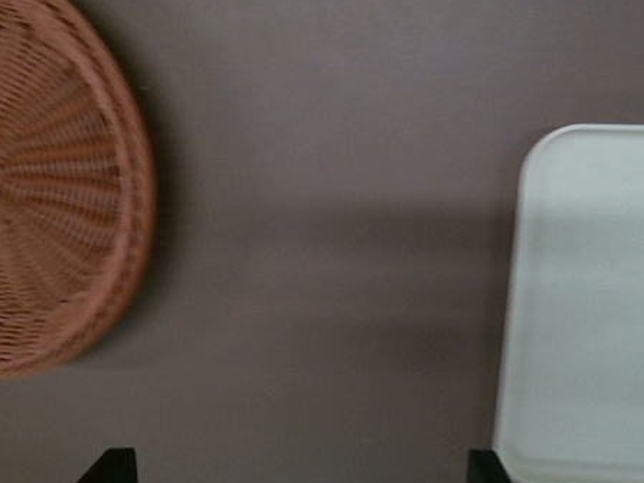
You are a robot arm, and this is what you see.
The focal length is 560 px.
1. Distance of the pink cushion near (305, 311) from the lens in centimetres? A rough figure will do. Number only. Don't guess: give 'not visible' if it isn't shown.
not visible
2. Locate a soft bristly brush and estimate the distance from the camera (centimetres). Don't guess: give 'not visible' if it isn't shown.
not visible
